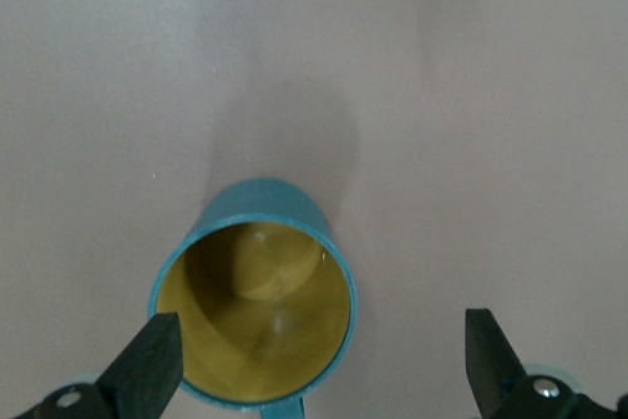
<question>is it lined up with the cup near x=257, y=283 within 30 millimetres or not</question>
<answer>no</answer>
<question>What's the camera's distance to the cup near x=257, y=283 in mm?</question>
<answer>about 278 millimetres</answer>
